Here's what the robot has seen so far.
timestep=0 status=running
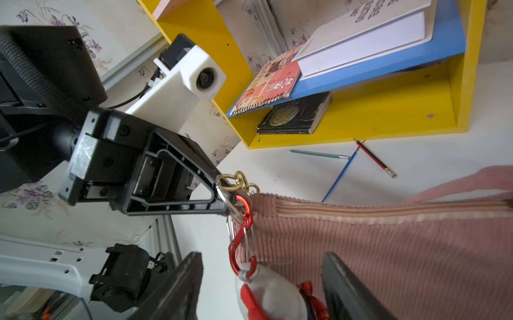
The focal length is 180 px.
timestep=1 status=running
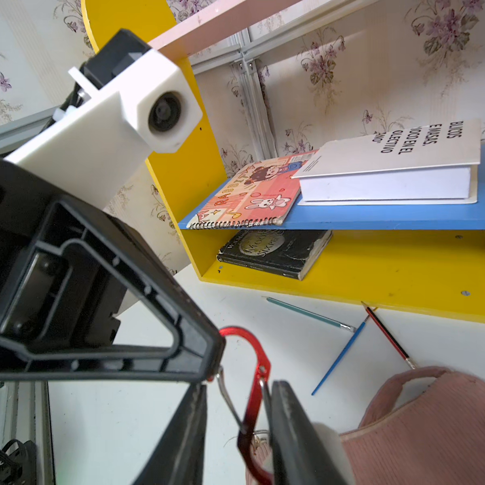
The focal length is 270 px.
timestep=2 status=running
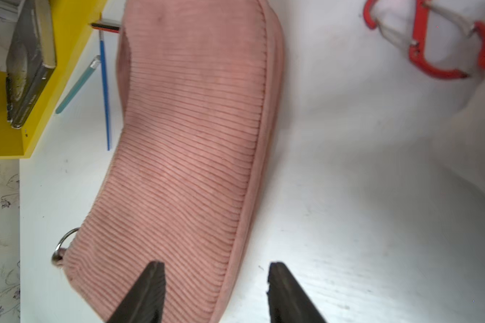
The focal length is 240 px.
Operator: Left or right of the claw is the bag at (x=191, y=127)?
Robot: left
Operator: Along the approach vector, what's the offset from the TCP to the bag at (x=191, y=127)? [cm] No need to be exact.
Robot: 8
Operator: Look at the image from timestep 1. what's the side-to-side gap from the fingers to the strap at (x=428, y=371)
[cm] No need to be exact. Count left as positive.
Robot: -21
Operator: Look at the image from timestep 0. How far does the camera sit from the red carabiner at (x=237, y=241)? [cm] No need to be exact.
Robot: 12
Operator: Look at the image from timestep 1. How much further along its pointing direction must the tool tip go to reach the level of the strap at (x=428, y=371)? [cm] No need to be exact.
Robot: 15
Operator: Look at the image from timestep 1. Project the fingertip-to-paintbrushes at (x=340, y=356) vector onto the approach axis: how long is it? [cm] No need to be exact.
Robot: 20
